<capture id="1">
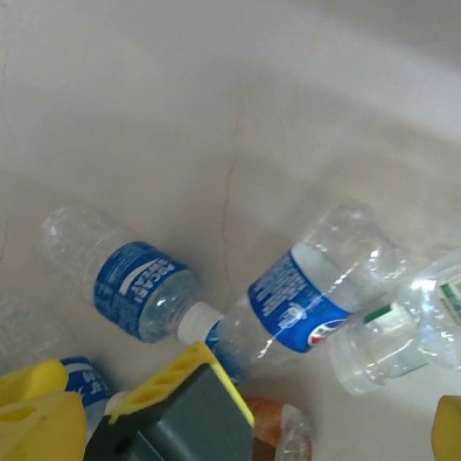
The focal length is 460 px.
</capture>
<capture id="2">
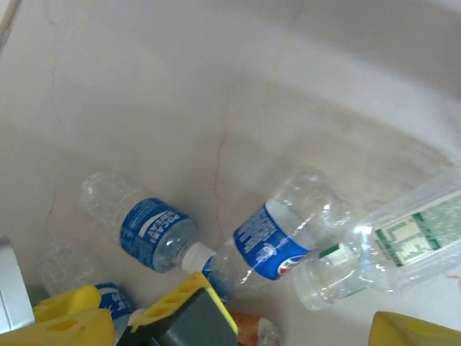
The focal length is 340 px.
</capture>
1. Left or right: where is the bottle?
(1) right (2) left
2
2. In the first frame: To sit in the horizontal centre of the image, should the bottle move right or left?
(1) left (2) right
2
